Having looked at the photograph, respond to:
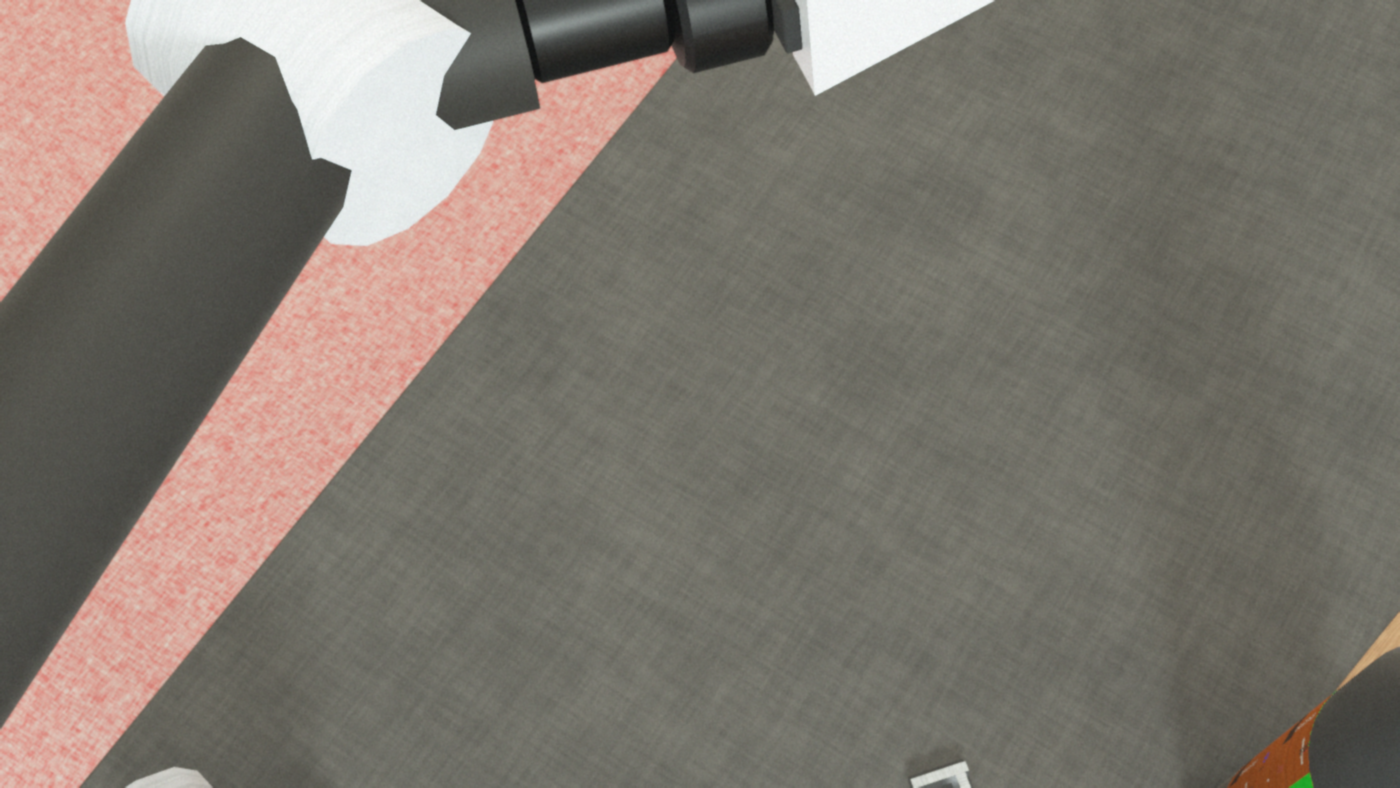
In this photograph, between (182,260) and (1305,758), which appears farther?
(1305,758)

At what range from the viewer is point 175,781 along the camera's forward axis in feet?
1.924

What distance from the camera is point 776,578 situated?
757 millimetres

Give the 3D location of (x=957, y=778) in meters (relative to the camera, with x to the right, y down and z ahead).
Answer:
(0.117, 0.174, 0.705)

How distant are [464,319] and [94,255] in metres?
0.390

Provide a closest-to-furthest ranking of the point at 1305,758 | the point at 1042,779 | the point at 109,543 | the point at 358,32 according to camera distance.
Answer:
the point at 109,543 < the point at 358,32 < the point at 1305,758 < the point at 1042,779

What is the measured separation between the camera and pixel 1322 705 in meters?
0.575

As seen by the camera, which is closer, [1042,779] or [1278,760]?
[1278,760]

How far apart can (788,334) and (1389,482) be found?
12.29 inches

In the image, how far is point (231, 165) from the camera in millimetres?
465

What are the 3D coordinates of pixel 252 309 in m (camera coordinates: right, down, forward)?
(-0.134, -0.025, 0.466)

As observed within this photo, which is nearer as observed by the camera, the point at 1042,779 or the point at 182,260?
the point at 182,260

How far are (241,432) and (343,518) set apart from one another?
0.898 m

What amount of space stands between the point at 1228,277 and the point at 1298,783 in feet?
1.121

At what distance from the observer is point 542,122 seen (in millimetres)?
1805

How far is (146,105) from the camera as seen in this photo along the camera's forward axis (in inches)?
71.50

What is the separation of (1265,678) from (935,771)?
167 mm

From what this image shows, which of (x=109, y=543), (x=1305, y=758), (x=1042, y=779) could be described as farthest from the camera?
(x=1042, y=779)

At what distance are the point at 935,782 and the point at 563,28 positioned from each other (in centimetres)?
38.3

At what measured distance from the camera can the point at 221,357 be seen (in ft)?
1.495

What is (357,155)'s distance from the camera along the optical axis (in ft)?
1.645

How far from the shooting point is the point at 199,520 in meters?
1.572

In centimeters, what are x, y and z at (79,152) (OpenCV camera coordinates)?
(-71.3, -27.8, 178.5)
